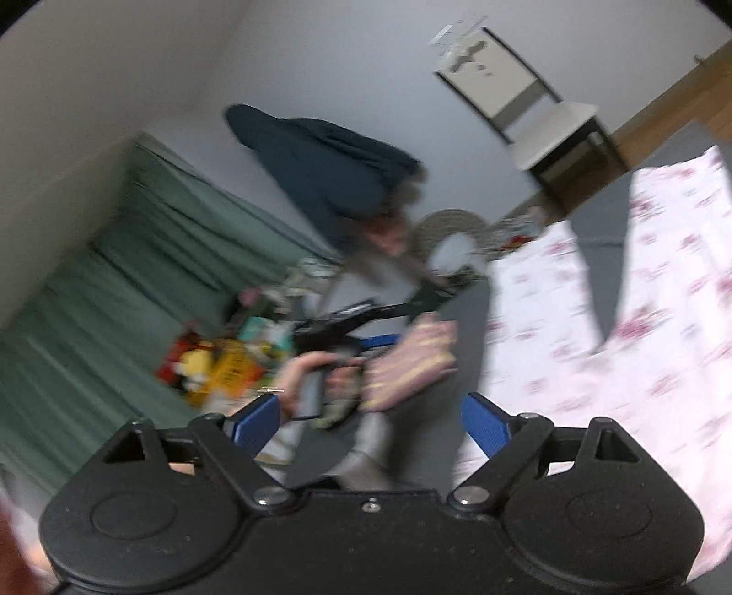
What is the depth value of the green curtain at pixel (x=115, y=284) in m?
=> 1.41 m.
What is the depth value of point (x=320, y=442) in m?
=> 0.93 m.
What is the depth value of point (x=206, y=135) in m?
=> 1.56 m.
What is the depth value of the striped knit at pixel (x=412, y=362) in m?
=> 0.71 m.
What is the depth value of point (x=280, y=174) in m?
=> 1.40 m.
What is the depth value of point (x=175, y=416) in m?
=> 1.37 m.
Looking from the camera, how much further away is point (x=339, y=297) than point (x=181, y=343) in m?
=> 0.27 m.
